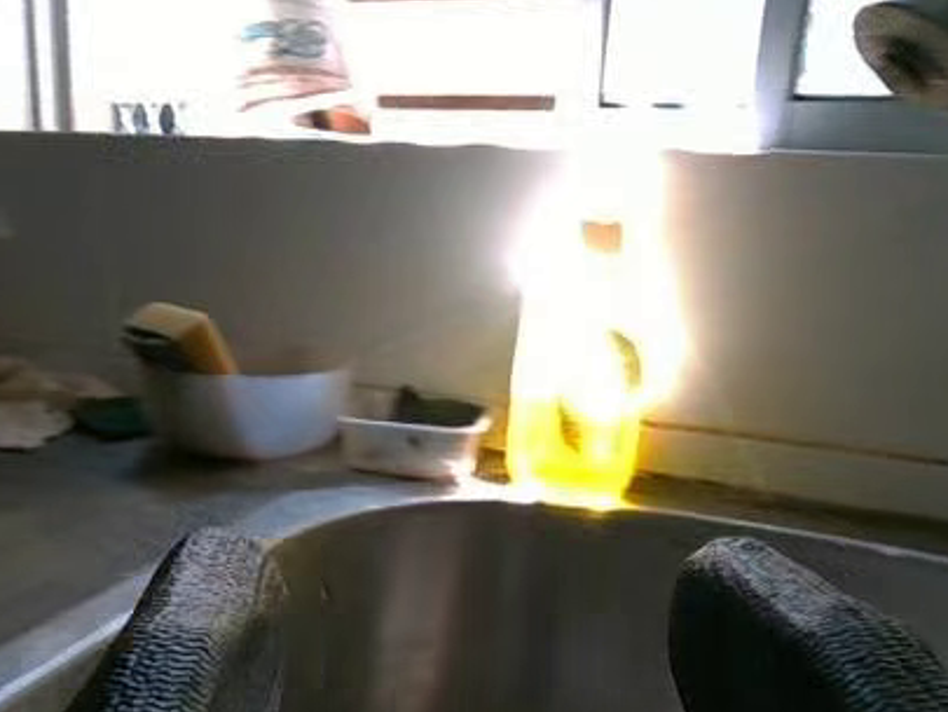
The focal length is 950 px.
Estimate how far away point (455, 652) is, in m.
0.53
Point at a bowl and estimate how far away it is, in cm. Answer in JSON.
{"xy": [225, 418], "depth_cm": 54.4}
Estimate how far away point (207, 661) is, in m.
0.07
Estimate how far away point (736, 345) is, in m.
0.54
